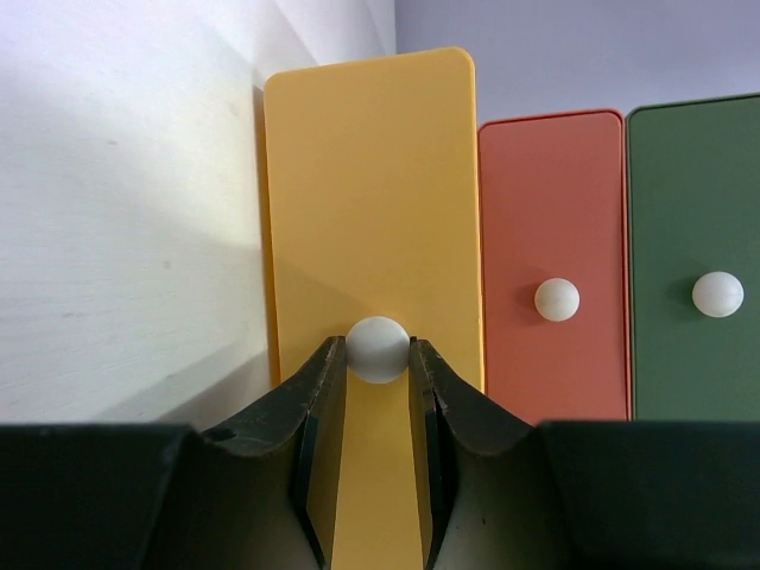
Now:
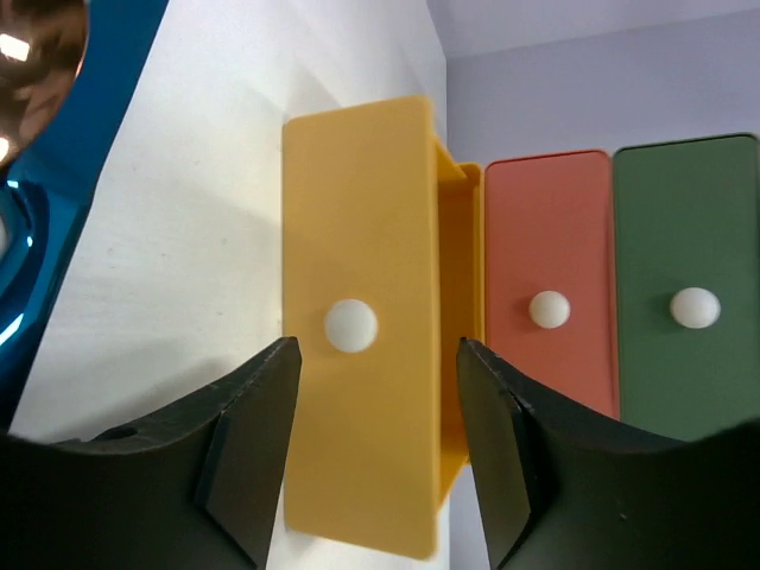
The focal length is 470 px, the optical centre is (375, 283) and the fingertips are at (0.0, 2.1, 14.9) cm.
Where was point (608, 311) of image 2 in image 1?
[622, 300]
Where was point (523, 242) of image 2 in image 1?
[524, 221]
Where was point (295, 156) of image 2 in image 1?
[279, 124]
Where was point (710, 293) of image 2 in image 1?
[735, 278]
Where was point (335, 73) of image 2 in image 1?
[305, 10]
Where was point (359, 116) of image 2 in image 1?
[377, 73]
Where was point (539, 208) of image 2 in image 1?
[542, 180]
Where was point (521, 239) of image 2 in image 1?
[522, 217]
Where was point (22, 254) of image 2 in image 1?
out of view
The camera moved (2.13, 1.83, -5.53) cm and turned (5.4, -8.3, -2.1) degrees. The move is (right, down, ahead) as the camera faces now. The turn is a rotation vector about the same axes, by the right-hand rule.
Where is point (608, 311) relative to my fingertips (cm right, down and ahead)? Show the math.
Same point in image 1: (622, 300)
Lens distortion: small
Without the rotation = (622, 300) rotated by (-5.4, 8.3, 2.1) degrees = (718, 360)
Shift in x = 718 - 608 = 110 px
Pixels from centre = 718 - 375 = 343 px
Depth = (focal length × move right - pixels from centre × move ahead) / shift = (470 × 2.13 - 343 × (-5.53)) / 110 = (1001.1 - (-1896.79)) / 110 = 2897.89 / 110 = 26.3 cm
Right of the camera = (x - centre x) × depth / focal length = (608 - 375) × 26.3 / 470 = 13.0 cm
Down from the camera = (y - centre y) × depth / focal length = (311 - 283) × 26.3 / 470 = 1.6 cm
Offset = (right, down, depth) - fingertips = (13.0, 1.6, 26.3) - (0.0, 2.1, 14.9) = (13.0, -0.5, 11.4) cm
Between the fingers? no
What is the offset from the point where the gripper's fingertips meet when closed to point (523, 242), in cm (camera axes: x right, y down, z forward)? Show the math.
Same point in image 1: (524, 221)
Lens distortion: small
Without the rotation = (524, 221) rotated by (-5.4, 8.3, 2.1) degrees = (603, 270)
Shift in x = 603 - 523 = 80 px
Pixels from centre = 603 - 375 = 228 px
Depth = (focal length × move right - pixels from centre × move ahead) / shift = (470 × 2.13 - 228 × (-5.53)) / 80 = (1001.1 - (-1260.84)) / 80 = 2261.94 / 80 = 28.3 cm
Right of the camera = (x - centre x) × depth / focal length = (523 - 375) × 28.3 / 470 = 8.9 cm
Down from the camera = (y - centre y) × depth / focal length = (242 - 283) × 28.3 / 470 = -2.5 cm
Offset = (right, down, depth) - fingertips = (8.9, -2.5, 28.3) - (0.0, 2.1, 14.9) = (8.9, -4.6, 13.4) cm
Between the fingers? no
